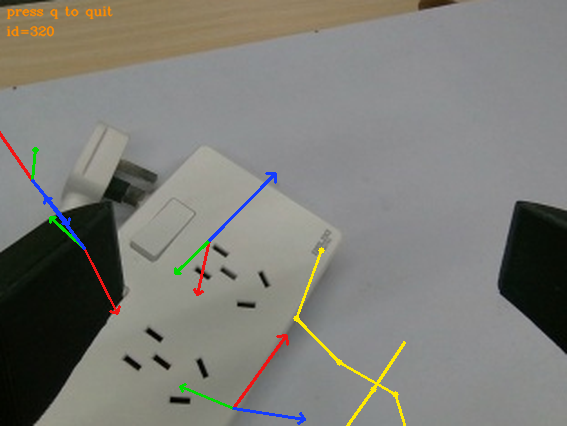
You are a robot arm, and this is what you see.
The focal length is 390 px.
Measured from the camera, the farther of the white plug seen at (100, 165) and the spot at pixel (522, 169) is the spot at pixel (522, 169).
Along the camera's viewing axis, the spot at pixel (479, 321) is 20 cm out.
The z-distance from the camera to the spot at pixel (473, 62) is 29 cm.
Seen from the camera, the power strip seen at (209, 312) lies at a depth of 16 cm.
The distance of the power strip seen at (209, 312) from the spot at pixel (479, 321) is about 14 cm.
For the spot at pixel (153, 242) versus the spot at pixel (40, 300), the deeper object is the spot at pixel (153, 242).
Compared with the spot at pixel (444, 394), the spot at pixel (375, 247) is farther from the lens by 3 cm.
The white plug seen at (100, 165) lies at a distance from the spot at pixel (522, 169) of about 25 cm.
